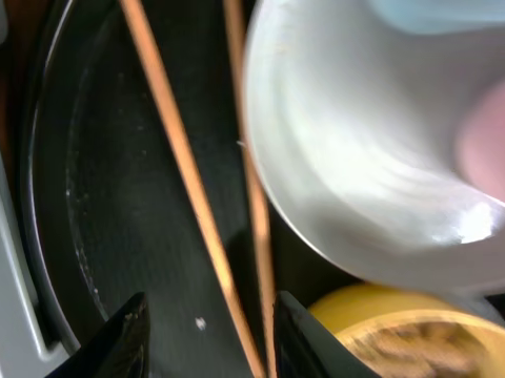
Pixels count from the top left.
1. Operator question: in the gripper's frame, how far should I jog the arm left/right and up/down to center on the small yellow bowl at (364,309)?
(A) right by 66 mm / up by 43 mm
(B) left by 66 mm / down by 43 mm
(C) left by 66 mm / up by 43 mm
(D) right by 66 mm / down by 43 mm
D
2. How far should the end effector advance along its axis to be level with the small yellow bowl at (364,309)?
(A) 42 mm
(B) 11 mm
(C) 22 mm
A
